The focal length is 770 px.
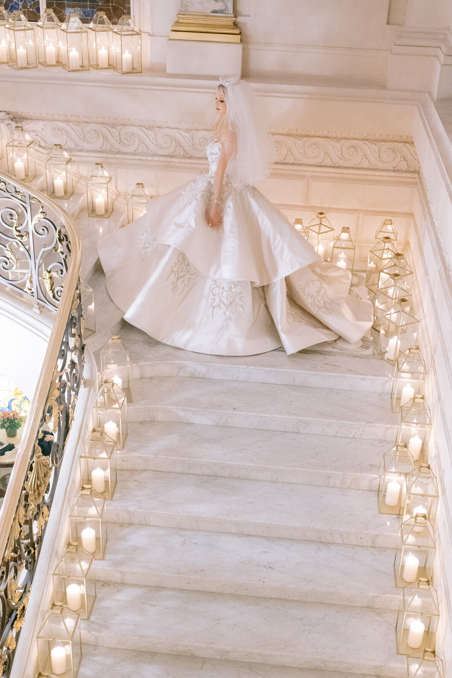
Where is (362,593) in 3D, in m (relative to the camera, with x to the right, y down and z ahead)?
(0.74, 1.38, 4.19)

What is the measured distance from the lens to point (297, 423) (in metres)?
5.02

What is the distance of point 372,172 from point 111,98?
94.8 inches

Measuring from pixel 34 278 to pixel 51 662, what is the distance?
236cm

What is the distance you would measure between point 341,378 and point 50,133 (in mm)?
3703

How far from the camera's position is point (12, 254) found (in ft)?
16.6

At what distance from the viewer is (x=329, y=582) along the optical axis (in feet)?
13.9

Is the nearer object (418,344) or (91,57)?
(418,344)

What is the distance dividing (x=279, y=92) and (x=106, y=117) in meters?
1.57

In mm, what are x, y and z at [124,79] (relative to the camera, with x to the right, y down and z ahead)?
(-898, -2289, 6814)

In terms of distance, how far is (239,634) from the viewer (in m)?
4.08

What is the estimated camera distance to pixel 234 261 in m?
5.16

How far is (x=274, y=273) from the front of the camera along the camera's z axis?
534 cm

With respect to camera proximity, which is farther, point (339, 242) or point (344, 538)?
point (339, 242)

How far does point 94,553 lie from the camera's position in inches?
171

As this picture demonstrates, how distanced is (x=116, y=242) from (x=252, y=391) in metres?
1.63

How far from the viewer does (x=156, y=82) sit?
6.77 metres

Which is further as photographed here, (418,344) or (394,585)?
(418,344)

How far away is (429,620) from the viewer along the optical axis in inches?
158

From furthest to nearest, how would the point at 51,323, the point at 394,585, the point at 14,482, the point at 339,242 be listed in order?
the point at 339,242
the point at 51,323
the point at 394,585
the point at 14,482

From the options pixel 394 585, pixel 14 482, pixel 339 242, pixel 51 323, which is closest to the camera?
pixel 14 482

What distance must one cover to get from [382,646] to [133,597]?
1363mm

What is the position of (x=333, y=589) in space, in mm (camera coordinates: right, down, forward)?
(582, 1361, 4196)
